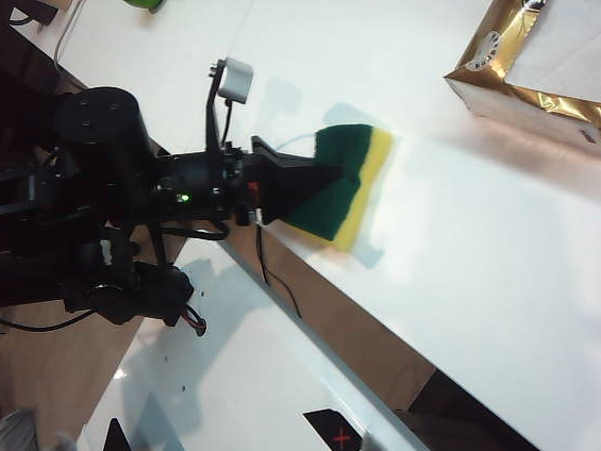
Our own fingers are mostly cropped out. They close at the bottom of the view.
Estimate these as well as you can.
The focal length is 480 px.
1. If the end effector travels 10 inches straight along where it's pointed, does it stop short of the sponge seen at (355, 181)? (yes/no)
Yes.
2. How far to the left or right of where the gripper is pointing is the sponge seen at (355, 181)? Reply in plain English.
I need to move sideways to line up with the sponge seen at (355, 181), and the move is 3 inches right.
